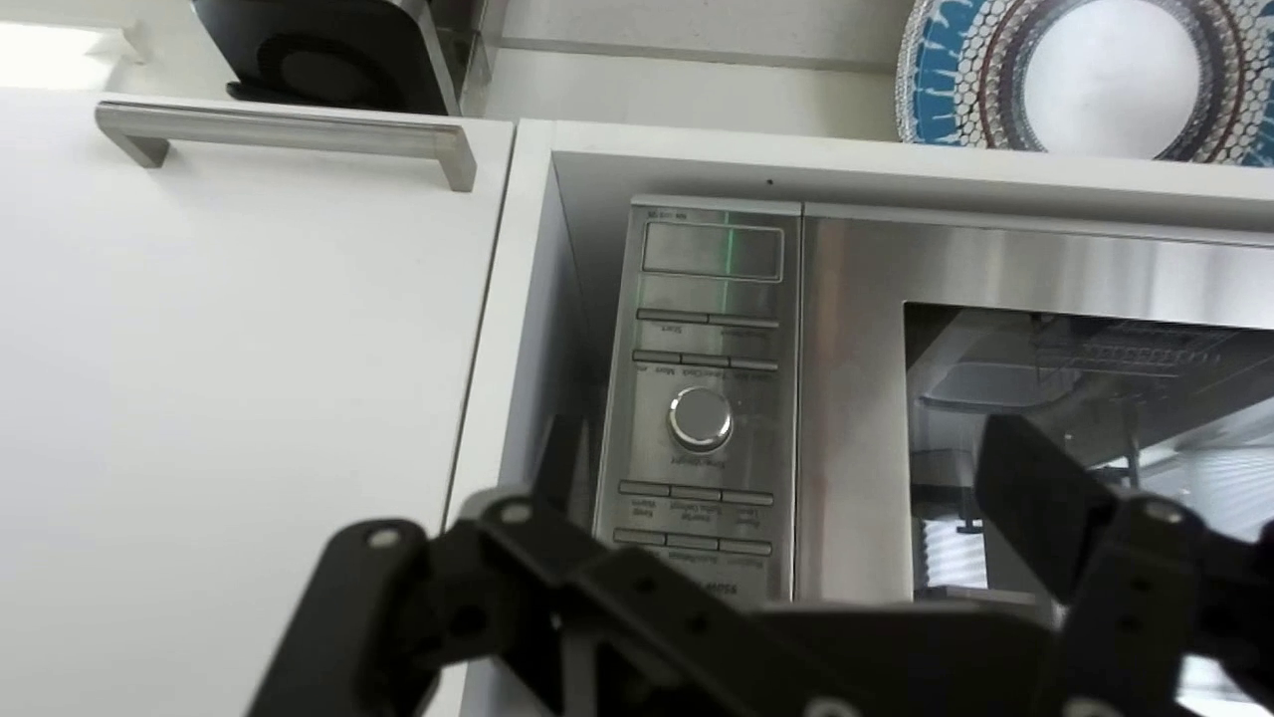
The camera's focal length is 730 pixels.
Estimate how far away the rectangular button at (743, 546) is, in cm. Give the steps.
Real size ≈ 2.2 cm
Edges: (718, 545), (771, 549)
Apparent size = sqrt((771 - 718)^2 + (549 - 545)^2) = 53 px
Depth = focal length * real size / apparent size = 730 * 2.2 / 53 = 30.3 cm
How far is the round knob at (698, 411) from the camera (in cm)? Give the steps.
Real size ≈ 2.8 cm
Edges: (694, 388), (706, 450)
Apparent size = sqrt((706 - 694)^2 + (450 - 388)^2) = 63 px
Depth = focal length * real size / apparent size = 730 * 2.8 / 63 = 32.4 cm
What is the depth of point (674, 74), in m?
0.852
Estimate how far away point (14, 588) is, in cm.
29.7
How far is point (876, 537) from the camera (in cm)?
30.9
